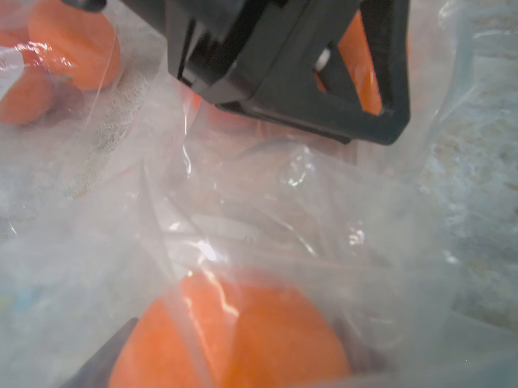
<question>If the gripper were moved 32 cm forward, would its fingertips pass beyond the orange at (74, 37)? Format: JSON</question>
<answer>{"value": true}</answer>
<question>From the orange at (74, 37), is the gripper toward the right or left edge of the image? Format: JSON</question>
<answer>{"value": "right"}</answer>
